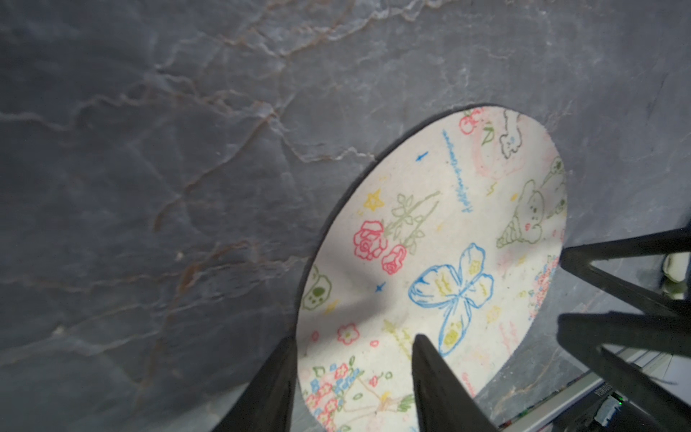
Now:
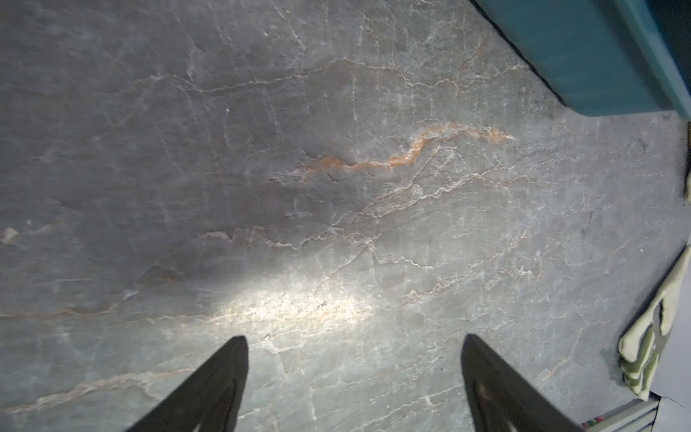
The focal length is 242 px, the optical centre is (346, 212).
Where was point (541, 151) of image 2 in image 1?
out of view
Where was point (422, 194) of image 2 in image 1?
[381, 8]
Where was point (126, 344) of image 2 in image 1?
out of view
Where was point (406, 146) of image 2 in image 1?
out of view
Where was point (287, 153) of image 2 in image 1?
out of view
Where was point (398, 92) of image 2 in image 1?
out of view
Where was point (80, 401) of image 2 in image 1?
out of view
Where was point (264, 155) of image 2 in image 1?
out of view
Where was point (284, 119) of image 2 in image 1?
out of view
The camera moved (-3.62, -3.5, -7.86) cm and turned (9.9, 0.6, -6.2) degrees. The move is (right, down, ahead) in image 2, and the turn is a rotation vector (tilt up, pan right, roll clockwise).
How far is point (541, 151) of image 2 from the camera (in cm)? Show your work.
In image 1: out of view, so can't triangulate
Estimated depth ≈ 21.4 cm
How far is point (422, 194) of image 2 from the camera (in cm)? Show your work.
In image 1: (381, 8)
Lens distortion: small, but non-square pixels can throw off triangulation
Estimated depth ≈ 16.8 cm
